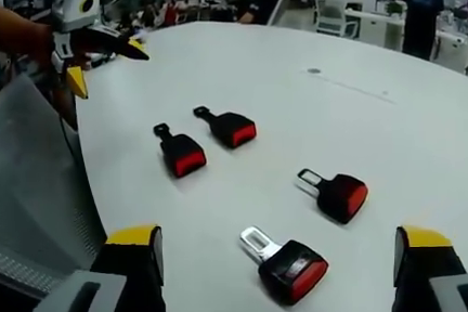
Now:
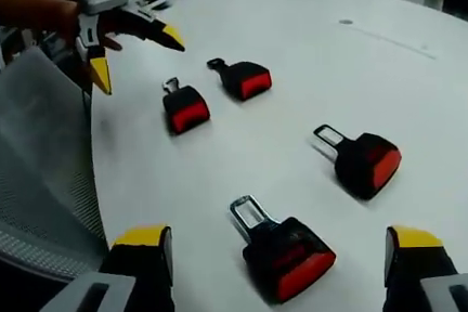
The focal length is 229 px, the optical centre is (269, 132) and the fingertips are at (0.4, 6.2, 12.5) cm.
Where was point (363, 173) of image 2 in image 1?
[340, 204]
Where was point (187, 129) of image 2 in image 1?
[187, 173]
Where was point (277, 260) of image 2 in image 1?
[284, 272]
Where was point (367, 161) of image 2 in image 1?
[342, 195]
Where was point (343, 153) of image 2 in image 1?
[323, 190]
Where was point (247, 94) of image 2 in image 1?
[236, 143]
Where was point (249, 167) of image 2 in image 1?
[247, 205]
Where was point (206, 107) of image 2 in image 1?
[203, 155]
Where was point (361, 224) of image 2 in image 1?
[342, 242]
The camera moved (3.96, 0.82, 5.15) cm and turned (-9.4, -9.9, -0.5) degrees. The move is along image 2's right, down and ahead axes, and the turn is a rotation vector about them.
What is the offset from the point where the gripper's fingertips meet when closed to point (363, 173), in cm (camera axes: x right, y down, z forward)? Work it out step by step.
In image 1: (340, 204)
Lens distortion: small
With the camera's turn undone = (340, 204) rotated by (9.4, 9.9, 0.5) degrees = (382, 169)
Disparity in x = 382 - 363 = 19 px
Pixels from centre = 382 - 269 = 113 px
Depth = (focal length * move right - pixels from centre * move ahead) / disparity = (229 * 3.96 - 113 * 5.15) / 19 = (906.84 - 581.95) / 19 = 324.89 / 19 = 17.1 cm
Right of the camera ≈ 7.5 cm
Down from the camera ≈ 3.4 cm
From the fingertips = (right, down, depth) - fingertips = (7.5, 3.4, 17.1) - (0.4, 6.2, 12.5) = (7.1, -2.8, 4.6) cm
If I closed now, would that point be between the fingertips? no
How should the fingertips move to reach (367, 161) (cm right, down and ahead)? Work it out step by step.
In image 1: (342, 195)
Lens distortion: small
With the camera's turn undone = (342, 195) rotated by (9.4, 9.9, 0.5) degrees = (385, 160)
Disparity in x = 385 - 367 = 18 px
Pixels from centre = 385 - 269 = 116 px
Depth = (focal length * move right - pixels from centre * move ahead) / disparity = (229 * 3.96 - 116 * 5.15) / 18 = (906.84 - 597.4) / 18 = 309.44 / 18 = 17.2 cm
Right of the camera ≈ 7.9 cm
Down from the camera ≈ 2.4 cm
From the fingertips = (right, down, depth) - fingertips = (7.9, 2.4, 17.2) - (0.4, 6.2, 12.5) = (7.5, -3.8, 4.7) cm
If I closed now, would that point be between the fingertips? no
